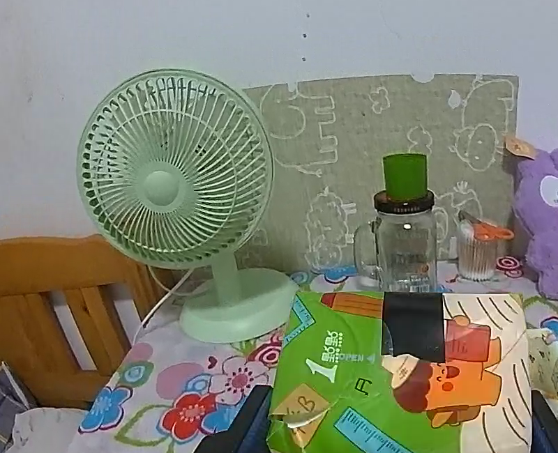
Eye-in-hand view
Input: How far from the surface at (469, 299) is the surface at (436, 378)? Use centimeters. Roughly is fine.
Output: Around 3 cm
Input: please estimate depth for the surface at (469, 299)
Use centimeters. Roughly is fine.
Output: Around 11 cm
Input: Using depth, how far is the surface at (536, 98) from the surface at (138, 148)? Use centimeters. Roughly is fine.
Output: Around 53 cm
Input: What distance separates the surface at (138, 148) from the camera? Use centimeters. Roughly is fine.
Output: Around 40 cm
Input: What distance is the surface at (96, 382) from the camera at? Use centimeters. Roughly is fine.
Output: Around 79 cm
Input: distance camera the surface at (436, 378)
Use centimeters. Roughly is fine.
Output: Around 10 cm
